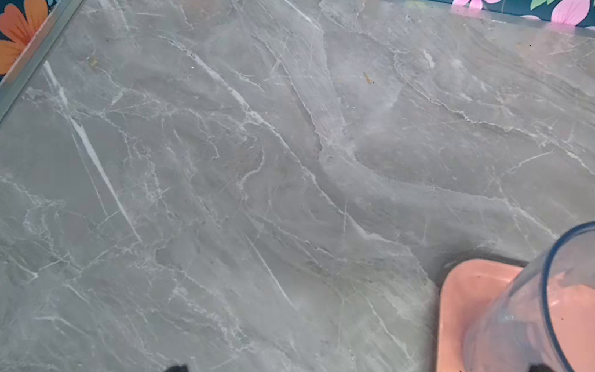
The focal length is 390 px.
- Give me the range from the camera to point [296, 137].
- about 36.2 centimeters
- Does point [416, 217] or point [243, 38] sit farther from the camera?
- point [243, 38]
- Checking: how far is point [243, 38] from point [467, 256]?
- about 30.2 centimeters
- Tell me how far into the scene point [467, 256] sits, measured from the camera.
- about 30.6 centimeters
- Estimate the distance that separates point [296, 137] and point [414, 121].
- about 11.5 centimeters
